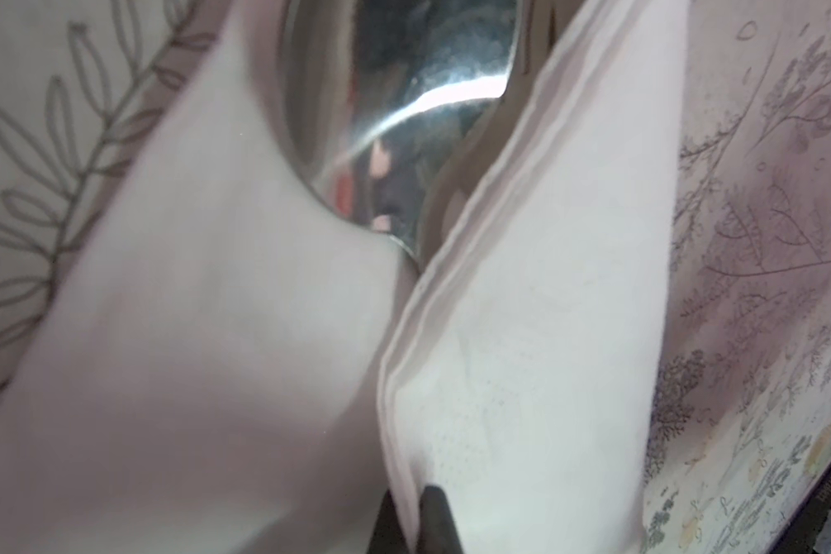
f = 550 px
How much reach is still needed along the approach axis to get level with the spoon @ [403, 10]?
That'd be 0.9 cm.
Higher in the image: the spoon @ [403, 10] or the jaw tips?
In the image, the spoon @ [403, 10] appears higher than the jaw tips.
